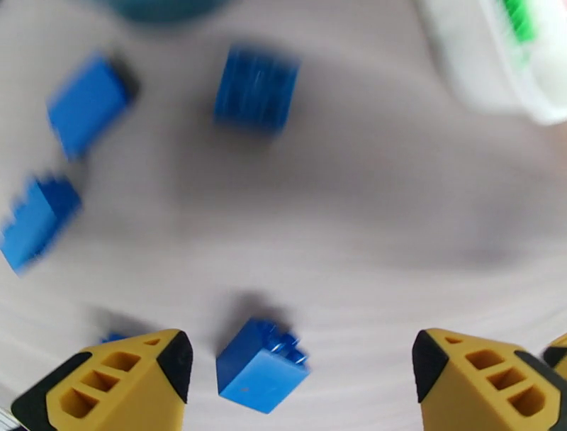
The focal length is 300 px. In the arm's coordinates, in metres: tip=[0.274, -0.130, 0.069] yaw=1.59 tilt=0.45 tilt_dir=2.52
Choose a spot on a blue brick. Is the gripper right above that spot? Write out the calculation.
Blue brick: at (93, 99)
Spot straight below the gripper: (261, 289)
Offset right in the picture: about -0.080 m
Offset up in the picture: about 0.095 m
Picture right, in the arm's axes = (cos(yaw), sin(yaw)) = (cos(1.59), sin(1.59)) = (-0.019, 1.000)
Picture up, in the arm's axes = (-sin(yaw), cos(yaw)) = (-1.000, -0.019)
Move = offset right * picture right + offset up * picture up = -0.080 * (-0.019, 1.000) + 0.095 * (-1.000, -0.019) = (-0.093, -0.082) m
Goal = tip + move = (0.274, -0.130) + (-0.093, -0.082) = (0.181, -0.212) m
Length of the move = sqrt((-0.093)^2 + (-0.082)^2) = 0.124 m
Lined up (within 0.02 m)? 0.124 >= 0.02, so no
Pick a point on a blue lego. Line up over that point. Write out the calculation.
Blue lego: at (262, 366)
Spot straight below the gripper: (261, 289)
Offset right in the picture: about -0.007 m
Offset up in the picture: about -0.026 m
Picture right, in the arm's axes = (cos(yaw), sin(yaw)) = (cos(1.59), sin(1.59)) = (-0.019, 1.000)
Picture up, in the arm's axes = (-sin(yaw), cos(yaw)) = (-1.000, -0.019)
Move = offset right * picture right + offset up * picture up = -0.007 * (-0.019, 1.000) + (-0.026) * (-1.000, -0.019) = (0.026, -0.007) m
Goal = tip + move = (0.274, -0.130) + (0.026, -0.007) = (0.300, -0.137) m
Length of the move = sqrt(0.026^2 + (-0.007)^2) = 0.027 m
Lined up to begin with (within 0.02 m)? 0.027 >= 0.02, so no
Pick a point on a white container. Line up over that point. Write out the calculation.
White container: at (500, 71)
Spot straight below the gripper: (261, 289)
Offset right in the picture: about 0.098 m
Offset up in the picture: about 0.112 m
Picture right, in the arm's axes = (cos(yaw), sin(yaw)) = (cos(1.59), sin(1.59)) = (-0.019, 1.000)
Picture up, in the arm's axes = (-sin(yaw), cos(yaw)) = (-1.000, -0.019)
Move = offset right * picture right + offset up * picture up = 0.098 * (-0.019, 1.000) + 0.112 * (-1.000, -0.019) = (-0.114, 0.096) m
Goal = tip + move = (0.274, -0.130) + (-0.114, 0.096) = (0.160, -0.034) m
Length of the move = sqrt((-0.114)^2 + 0.096^2) = 0.149 m
Lined up to begin with (within 0.02 m)? 0.149 >= 0.02, so no
